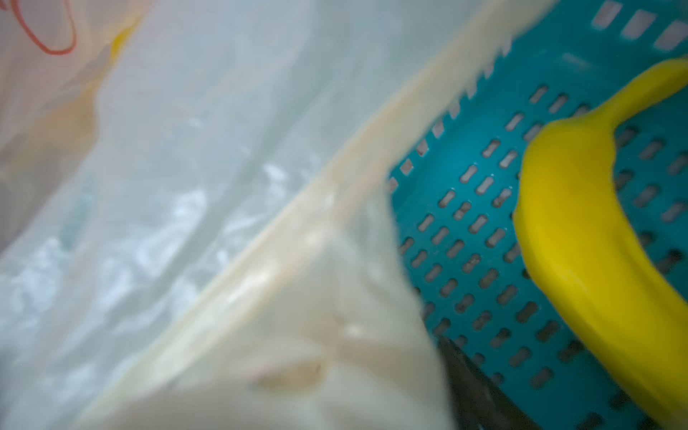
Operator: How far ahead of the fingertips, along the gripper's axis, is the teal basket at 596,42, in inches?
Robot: 2.2
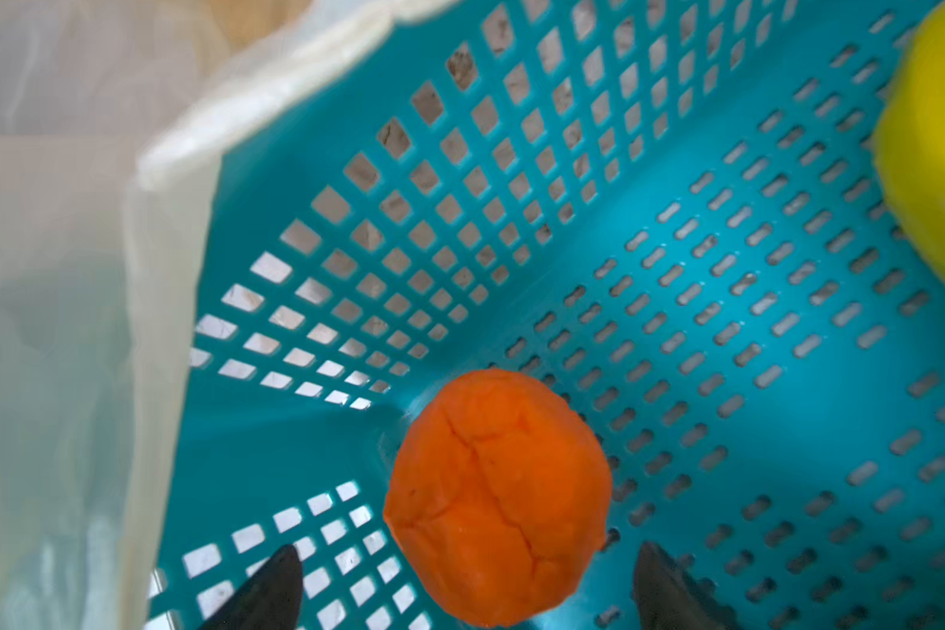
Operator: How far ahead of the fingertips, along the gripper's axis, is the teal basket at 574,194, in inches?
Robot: 3.4
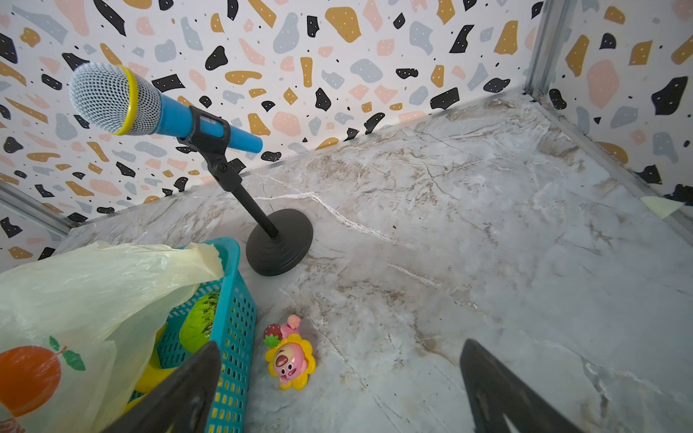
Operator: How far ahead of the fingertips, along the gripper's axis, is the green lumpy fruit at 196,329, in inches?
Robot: 4.9
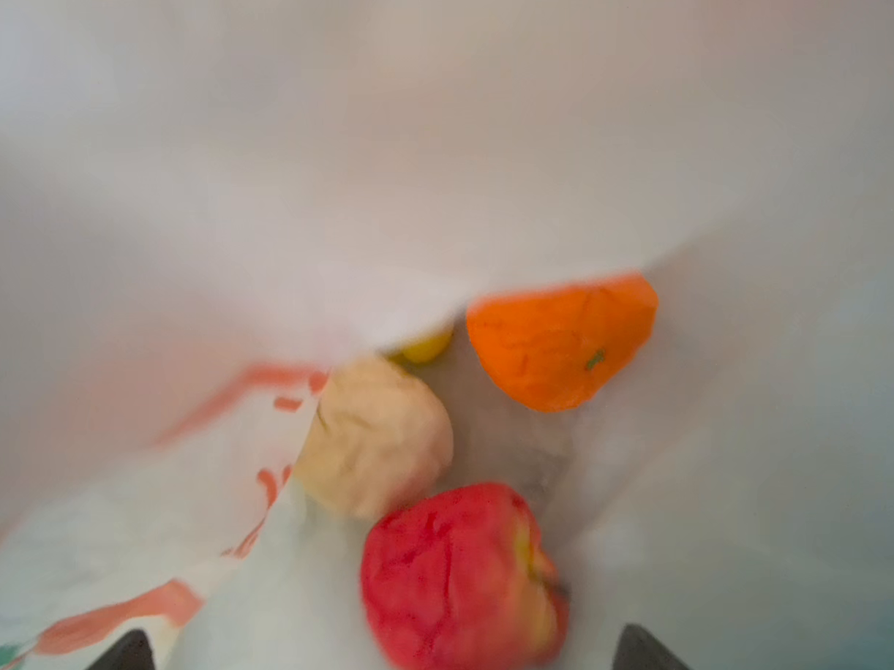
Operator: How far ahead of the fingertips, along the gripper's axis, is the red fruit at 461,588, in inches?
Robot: 2.4
